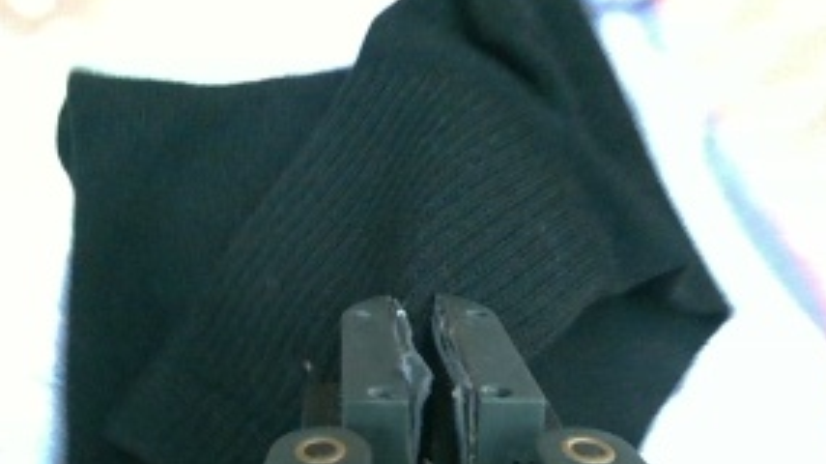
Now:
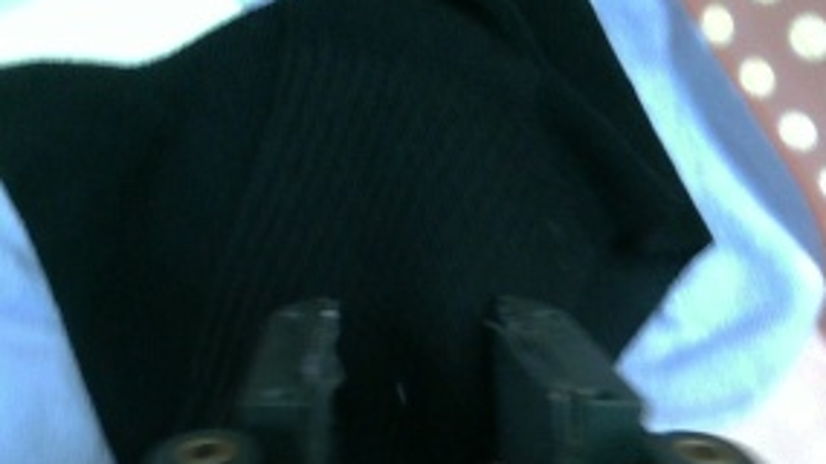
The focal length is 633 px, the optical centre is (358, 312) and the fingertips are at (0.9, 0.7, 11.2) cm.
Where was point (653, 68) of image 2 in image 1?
[685, 164]
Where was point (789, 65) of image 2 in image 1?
[819, 178]
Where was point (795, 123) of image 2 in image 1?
[822, 227]
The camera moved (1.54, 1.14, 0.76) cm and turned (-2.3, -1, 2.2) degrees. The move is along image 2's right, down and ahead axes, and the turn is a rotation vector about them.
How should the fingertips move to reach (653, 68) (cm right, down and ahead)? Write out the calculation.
In image 1: (685, 164)
Lens distortion: small
With the camera's turn undone = (685, 164) rotated by (2.3, 1, -2.2) degrees = (696, 122)
Shift in y = 122 - 68 = 54 px
Pixels from centre = 122 - 312 = -190 px
Depth = (focal length * move down - pixels from centre * move ahead) / shift = (633 * 1.14 - (-190) * 0.76) / 54 = (721.62 - (-144.4)) / 54 = 866.02 / 54 = 16.0 cm
Right of the camera = (x - centre x) * depth / focal length = (653 - 358) * 16.0 / 633 = 7.5 cm
Down from the camera = (y - centre y) * depth / focal length = (68 - 312) * 16.0 / 633 = -6.2 cm
Offset = (right, down, depth) - fingertips = (7.5, -6.2, 16.0) - (0.9, 0.7, 11.2) = (6.6, -6.9, 4.8) cm
Between the fingers? no
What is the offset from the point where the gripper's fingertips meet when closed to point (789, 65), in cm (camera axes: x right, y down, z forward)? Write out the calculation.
In image 1: (819, 178)
Lens distortion: small
With the camera's turn undone = (819, 178) rotated by (2.3, 1, -2.2) degrees = (835, 131)
Shift in y = 131 - 65 = 66 px
Pixels from centre = 131 - 312 = -181 px
Depth = (focal length * move down - pixels from centre * move ahead) / shift = (633 * 1.14 - (-181) * 0.76) / 66 = (721.62 - (-137.56)) / 66 = 859.18 / 66 = 13.0 cm
Right of the camera ≈ 9.0 cm
Down from the camera ≈ -5.1 cm
Offset = (right, down, depth) - fingertips = (9.0, -5.1, 13.0) - (0.9, 0.7, 11.2) = (8.1, -5.8, 1.8) cm
Between the fingers? no
